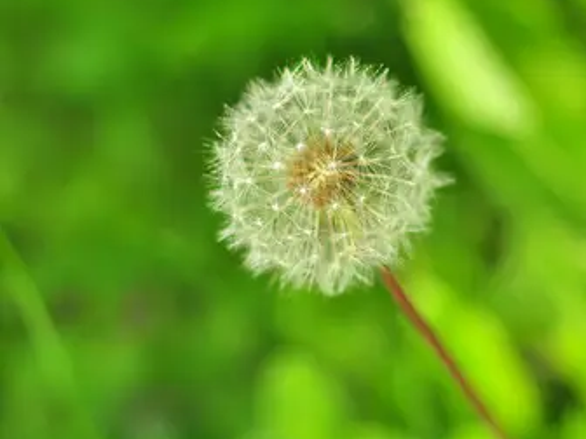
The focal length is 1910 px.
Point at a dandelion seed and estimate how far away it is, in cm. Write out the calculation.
Location: (325, 175)
Opposite edges: (243, 251), (414, 94)
Span in the image = √((414 − 243)² + (251 − 94)²) = 232 px
True span ≈ 3.7 cm
Distance = focal length × true span ÷ span in the image = 1910 × 3.7 ÷ 232 = 30.5 cm
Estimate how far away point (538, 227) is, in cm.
48.4
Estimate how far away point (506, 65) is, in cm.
49.1
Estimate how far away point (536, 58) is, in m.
0.493
